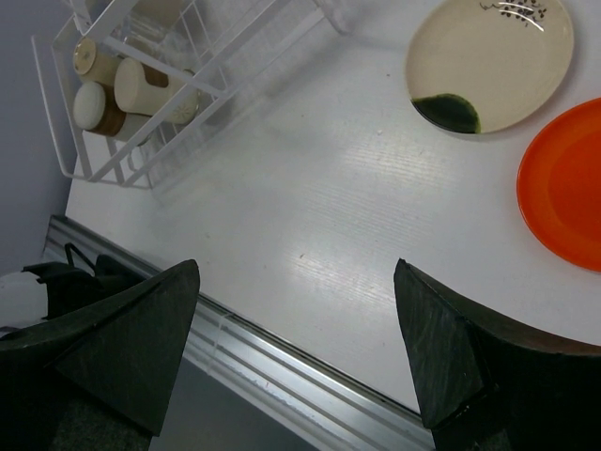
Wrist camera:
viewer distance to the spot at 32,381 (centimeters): 6.1
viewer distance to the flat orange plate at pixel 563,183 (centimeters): 33.0
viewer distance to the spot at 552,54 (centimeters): 34.4
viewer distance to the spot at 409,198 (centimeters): 40.5
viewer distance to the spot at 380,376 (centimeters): 41.2
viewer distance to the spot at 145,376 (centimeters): 10.1
